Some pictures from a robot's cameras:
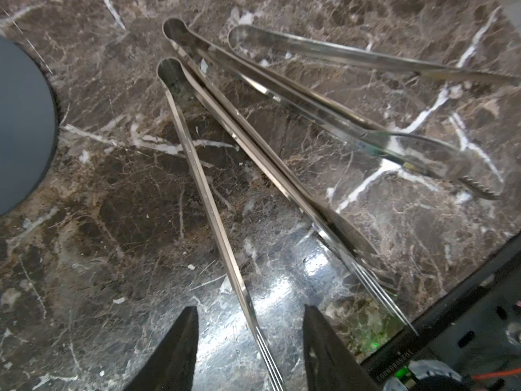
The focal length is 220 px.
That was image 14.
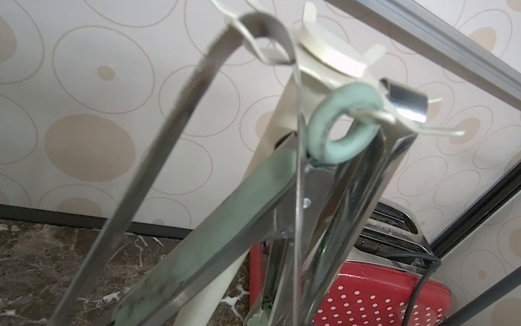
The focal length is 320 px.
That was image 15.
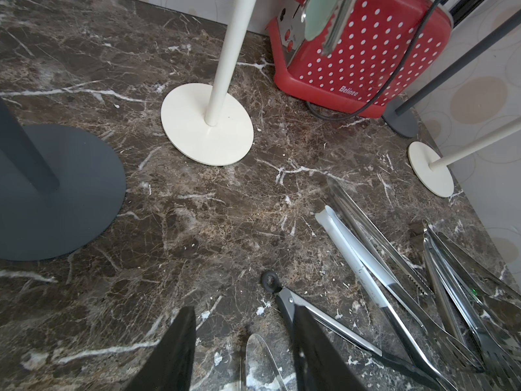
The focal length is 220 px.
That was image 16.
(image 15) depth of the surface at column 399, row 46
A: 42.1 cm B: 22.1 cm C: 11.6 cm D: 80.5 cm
A
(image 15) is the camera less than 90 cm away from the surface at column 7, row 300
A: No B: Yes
B
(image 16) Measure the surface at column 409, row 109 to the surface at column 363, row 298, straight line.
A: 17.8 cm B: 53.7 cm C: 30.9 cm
B
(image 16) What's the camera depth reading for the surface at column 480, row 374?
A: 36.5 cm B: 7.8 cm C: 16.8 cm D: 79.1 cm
A
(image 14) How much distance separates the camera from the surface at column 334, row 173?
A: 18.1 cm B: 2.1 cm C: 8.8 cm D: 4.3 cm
A
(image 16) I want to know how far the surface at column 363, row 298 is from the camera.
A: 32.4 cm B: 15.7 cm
A
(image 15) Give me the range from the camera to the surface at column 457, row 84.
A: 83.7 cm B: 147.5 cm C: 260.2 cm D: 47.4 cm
D
